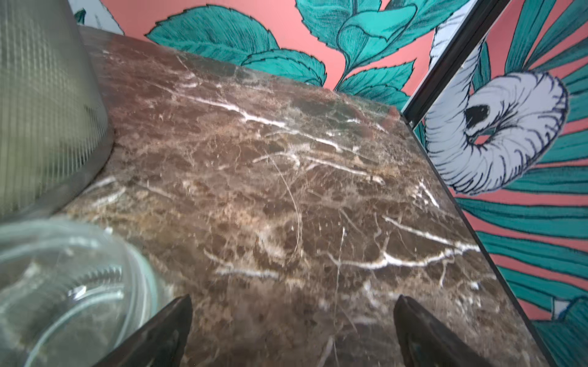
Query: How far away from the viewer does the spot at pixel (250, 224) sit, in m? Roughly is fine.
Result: 0.18 m
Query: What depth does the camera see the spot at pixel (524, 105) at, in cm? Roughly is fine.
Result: 28 cm
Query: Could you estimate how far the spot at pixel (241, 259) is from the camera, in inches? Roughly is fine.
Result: 6 in
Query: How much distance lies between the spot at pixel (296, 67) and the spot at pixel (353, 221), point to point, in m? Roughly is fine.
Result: 0.33 m
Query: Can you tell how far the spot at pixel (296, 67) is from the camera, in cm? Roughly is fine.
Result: 41 cm
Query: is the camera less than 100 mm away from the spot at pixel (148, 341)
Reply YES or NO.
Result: YES
